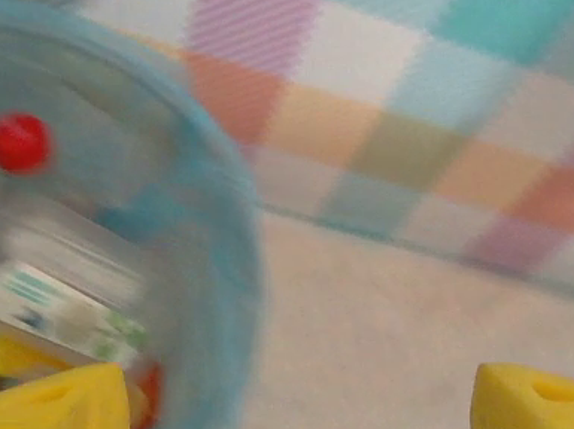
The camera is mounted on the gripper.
### As the wrist camera sees it, which direction, right or left, takes the gripper away from contact with the bottle @ (x=27, y=264)?
Right.

### To separate the red cap @ (x=17, y=137) from the gripper, is it good advice to move the red cap @ (x=17, y=137) toward the camera image's left?
Yes.

### If this image were projected onto a see-through screen, is the bottle @ (x=27, y=264) on the left or right for viewers behind the screen?
Right.

